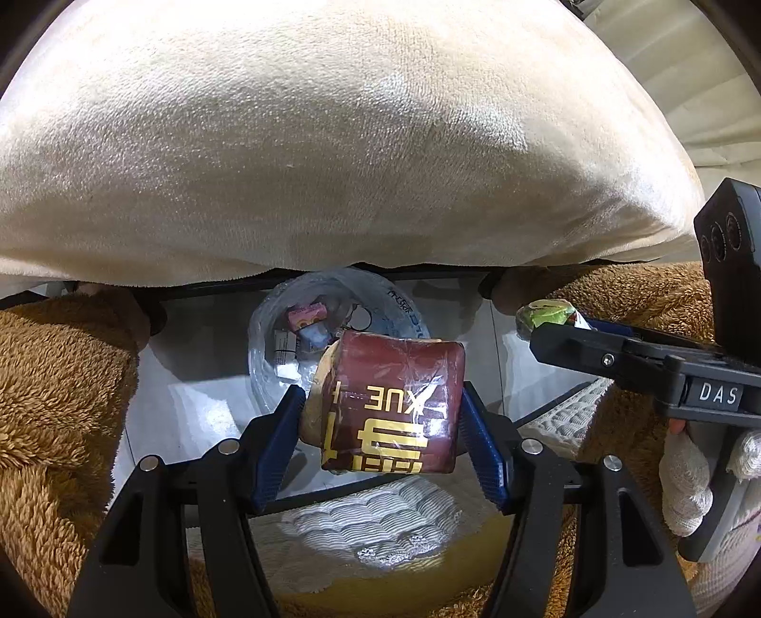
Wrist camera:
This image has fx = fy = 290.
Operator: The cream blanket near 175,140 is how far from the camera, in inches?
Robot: Approx. 2.5in
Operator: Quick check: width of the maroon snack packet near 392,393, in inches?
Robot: Approx. 2.0in
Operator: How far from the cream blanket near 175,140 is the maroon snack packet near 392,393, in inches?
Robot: Approx. 4.6in
